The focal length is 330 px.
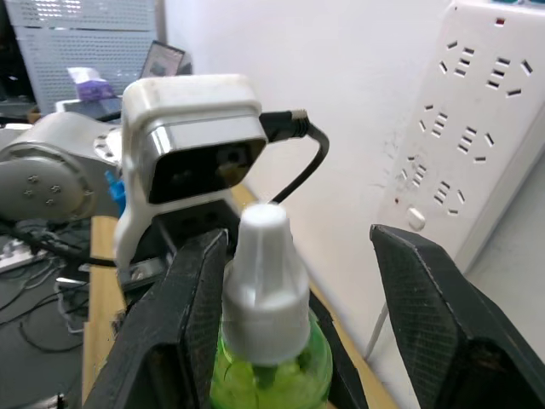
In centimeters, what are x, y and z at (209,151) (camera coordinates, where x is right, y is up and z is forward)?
(-2.2, 1.8, 11.4)

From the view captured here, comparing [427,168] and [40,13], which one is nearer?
[427,168]

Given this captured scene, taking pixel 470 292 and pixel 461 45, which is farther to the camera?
pixel 461 45

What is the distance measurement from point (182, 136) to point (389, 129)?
25.4 cm

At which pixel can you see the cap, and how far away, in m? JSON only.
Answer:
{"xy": [265, 273], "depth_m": 0.089}

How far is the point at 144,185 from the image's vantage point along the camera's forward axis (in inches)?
4.94

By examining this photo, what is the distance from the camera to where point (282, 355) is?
99 millimetres

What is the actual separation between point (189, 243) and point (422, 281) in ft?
0.181

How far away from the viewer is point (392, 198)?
289 millimetres

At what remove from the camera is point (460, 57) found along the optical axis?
207 millimetres

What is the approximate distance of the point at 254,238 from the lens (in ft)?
0.284

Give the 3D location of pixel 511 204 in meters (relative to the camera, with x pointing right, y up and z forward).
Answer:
(0.160, -0.001, 0.221)

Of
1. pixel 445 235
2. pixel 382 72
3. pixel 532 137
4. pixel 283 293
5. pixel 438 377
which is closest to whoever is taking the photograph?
pixel 438 377

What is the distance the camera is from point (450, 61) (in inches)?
8.39

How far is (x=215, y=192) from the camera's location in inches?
6.08

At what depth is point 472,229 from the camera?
0.221 meters

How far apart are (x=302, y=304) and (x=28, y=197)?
195 mm

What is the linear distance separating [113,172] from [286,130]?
0.119 m
